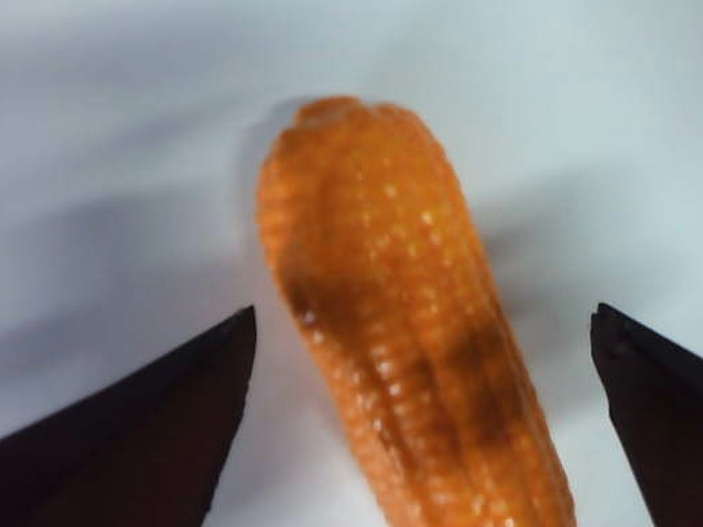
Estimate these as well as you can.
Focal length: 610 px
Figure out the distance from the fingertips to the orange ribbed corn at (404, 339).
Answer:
The distance from the fingertips to the orange ribbed corn at (404, 339) is 0.8 centimeters.
